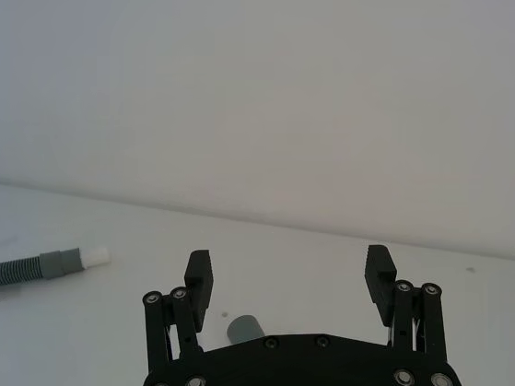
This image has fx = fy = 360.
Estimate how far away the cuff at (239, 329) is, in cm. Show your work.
Actual size ~ 3.0 cm
Opposite edges: (227, 333), (258, 324)
Size in pixels = sqrt((258 - 227)**2 + (333 - 324)**2) = 32 px
Depth = focal length * actual size / size in pixels = 360 * 3.0 / 32 = 33.8 cm
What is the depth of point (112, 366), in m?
0.303
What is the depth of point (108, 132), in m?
0.482
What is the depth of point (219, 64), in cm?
40.5
